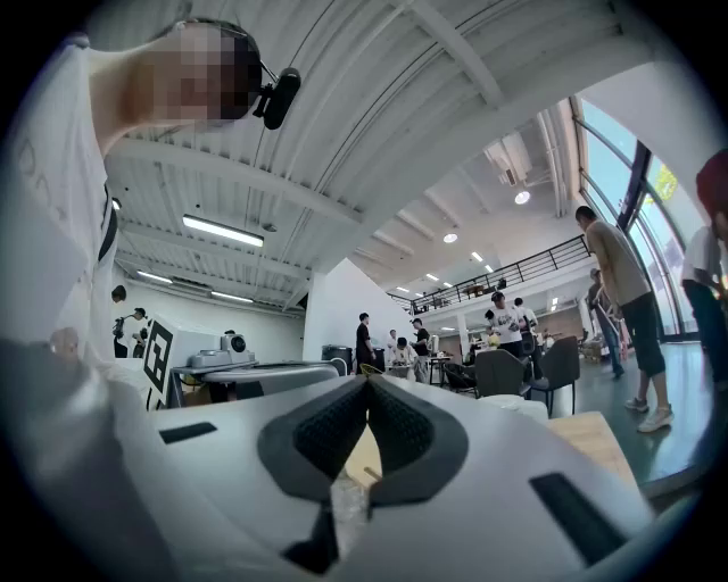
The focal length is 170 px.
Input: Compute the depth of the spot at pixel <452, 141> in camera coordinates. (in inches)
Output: 45.0 in
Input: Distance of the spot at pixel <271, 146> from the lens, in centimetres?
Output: 121.8 cm
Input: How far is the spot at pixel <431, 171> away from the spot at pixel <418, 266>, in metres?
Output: 6.725 m
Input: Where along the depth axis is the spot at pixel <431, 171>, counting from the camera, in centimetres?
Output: 136.8 cm
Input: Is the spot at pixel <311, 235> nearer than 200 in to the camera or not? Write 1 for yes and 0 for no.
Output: 1
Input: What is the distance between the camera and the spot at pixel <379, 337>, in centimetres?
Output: 438.2 cm
